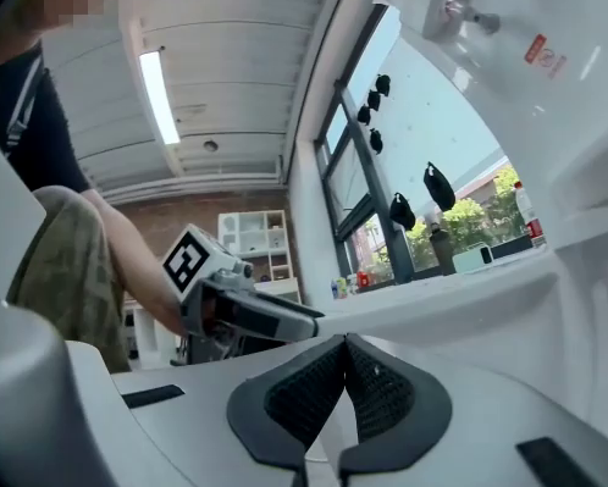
> What's the distance from my viewpoint to the point at (371, 219) in mm?
Somewhere near 1463 millimetres.
> Work out how far the point at (407, 237) is from the camera's viewpoint. Use mm.
The camera is 1064 millimetres from the point at (407, 237).
> Not the pixel distance, the real one: how far is the point at (488, 134) from the point at (292, 270) in mm?
Looks like 2655 millimetres.
> How far is the point at (407, 237) from the point at (198, 180) in mm?
Looks like 3176 millimetres.
> Tell me the distance from the viewpoint to the point at (243, 337). Use mm.
The depth is 226 millimetres.
> Is the gap between the camera and the point at (198, 180) smaller than 6000 millimetres?
Yep.
